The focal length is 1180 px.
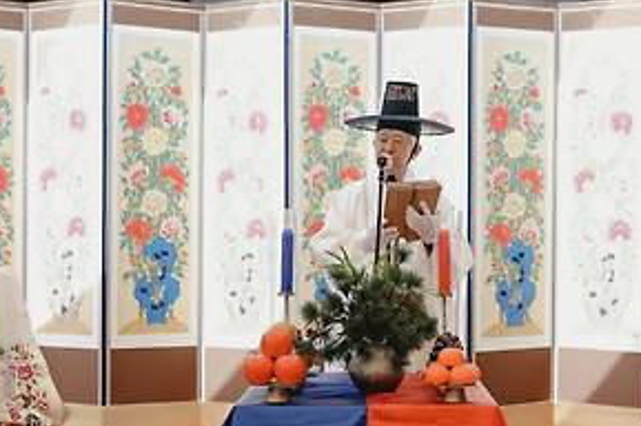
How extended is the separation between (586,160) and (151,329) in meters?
2.36

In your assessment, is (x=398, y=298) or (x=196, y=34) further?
(x=196, y=34)

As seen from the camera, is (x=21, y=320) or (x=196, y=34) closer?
(x=21, y=320)

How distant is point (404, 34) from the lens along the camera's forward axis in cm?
605

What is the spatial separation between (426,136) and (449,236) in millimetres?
1780

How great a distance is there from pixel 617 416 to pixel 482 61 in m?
1.90

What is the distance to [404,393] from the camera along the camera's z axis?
3.83 m

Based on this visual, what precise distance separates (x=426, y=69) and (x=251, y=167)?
40.1 inches

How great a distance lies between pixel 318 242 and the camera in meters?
4.76

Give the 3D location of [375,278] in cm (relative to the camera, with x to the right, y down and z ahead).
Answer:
(18, 21, 374)

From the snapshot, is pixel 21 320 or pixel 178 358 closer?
pixel 21 320

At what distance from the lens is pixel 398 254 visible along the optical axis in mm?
4051

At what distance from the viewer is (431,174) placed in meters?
5.96

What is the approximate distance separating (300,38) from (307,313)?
256cm

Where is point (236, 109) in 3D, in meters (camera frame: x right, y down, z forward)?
(-0.43, -0.52, 6.09)

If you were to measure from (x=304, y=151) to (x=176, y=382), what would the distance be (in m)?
1.35

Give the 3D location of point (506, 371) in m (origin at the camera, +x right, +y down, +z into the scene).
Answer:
(0.94, 0.80, 5.89)

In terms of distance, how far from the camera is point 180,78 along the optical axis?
20.1ft

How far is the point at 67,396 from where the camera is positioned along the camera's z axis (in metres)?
6.02

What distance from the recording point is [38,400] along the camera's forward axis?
13.7 feet

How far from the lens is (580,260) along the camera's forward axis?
5.93m
